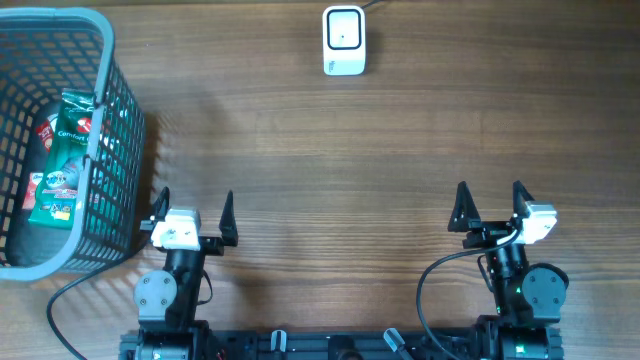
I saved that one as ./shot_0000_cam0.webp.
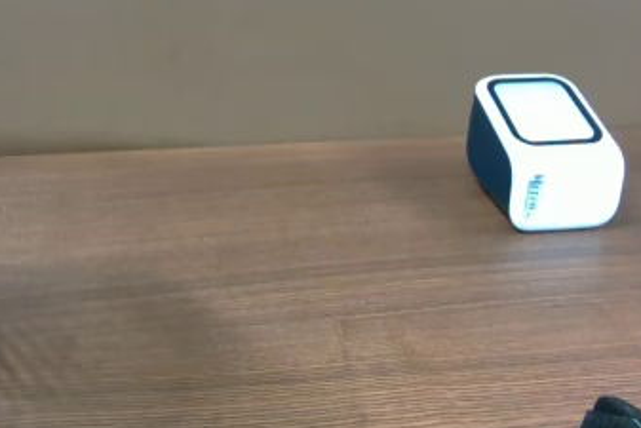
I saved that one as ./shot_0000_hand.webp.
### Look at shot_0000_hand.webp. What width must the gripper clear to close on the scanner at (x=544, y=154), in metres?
The scanner at (x=544, y=154): about 0.119 m.

